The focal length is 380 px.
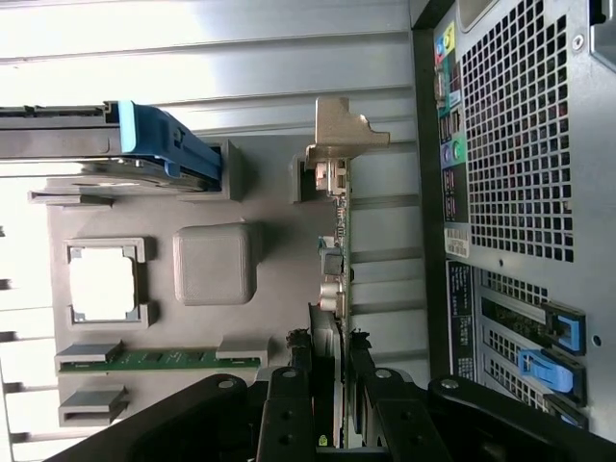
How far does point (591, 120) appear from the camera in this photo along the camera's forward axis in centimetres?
12.9

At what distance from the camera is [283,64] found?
0.275 m

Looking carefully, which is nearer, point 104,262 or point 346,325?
point 346,325

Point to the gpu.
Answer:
(334, 241)

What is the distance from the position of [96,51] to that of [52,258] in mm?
155

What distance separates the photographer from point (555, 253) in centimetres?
15.3

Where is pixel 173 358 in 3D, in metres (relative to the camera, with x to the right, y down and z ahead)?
(-0.094, 0.087, 0.266)

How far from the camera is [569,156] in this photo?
0.461 feet

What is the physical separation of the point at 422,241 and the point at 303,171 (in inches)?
3.95

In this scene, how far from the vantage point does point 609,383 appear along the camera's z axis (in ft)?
0.427

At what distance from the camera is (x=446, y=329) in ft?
0.898

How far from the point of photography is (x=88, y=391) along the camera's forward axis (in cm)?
27.8

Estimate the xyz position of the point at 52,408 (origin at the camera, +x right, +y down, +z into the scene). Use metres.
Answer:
(-0.198, 0.135, 0.291)

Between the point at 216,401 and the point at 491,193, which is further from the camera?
the point at 491,193

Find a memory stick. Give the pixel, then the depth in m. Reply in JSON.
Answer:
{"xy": [173, 361], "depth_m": 0.262}

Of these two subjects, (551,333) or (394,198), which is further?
(394,198)

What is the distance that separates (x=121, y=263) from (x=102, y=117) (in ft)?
0.526

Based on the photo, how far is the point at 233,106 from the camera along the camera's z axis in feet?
0.908

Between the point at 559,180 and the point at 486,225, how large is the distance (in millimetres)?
63
